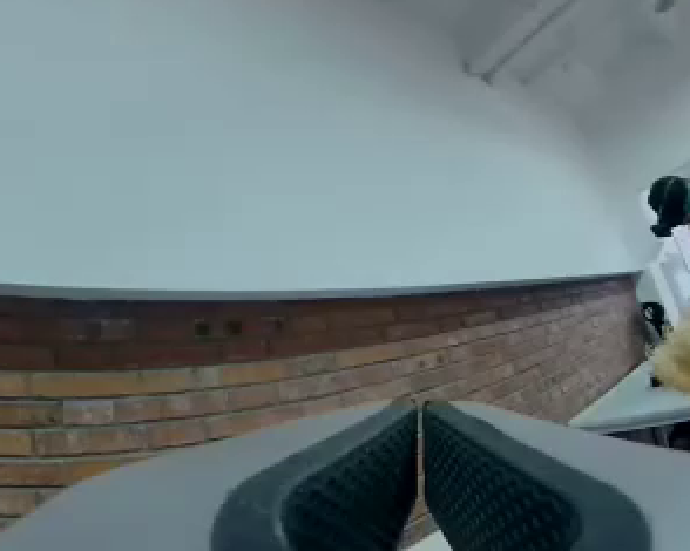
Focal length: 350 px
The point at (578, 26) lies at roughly 1.796 metres from the camera.
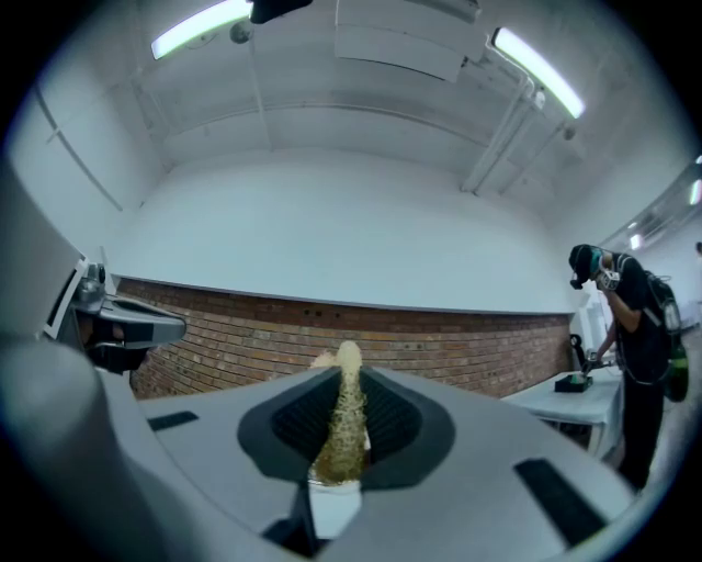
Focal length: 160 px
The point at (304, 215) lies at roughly 1.113 metres from the camera.
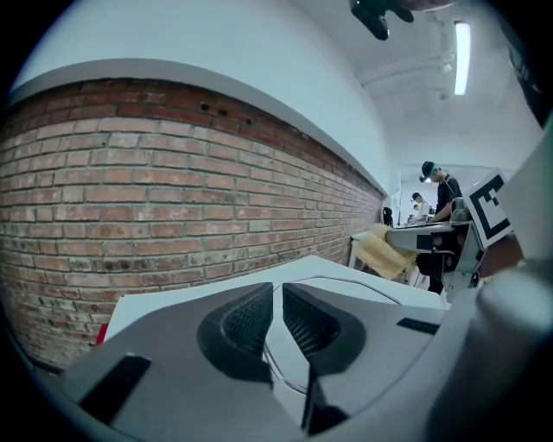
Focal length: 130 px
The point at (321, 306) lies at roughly 0.070 metres from the camera.
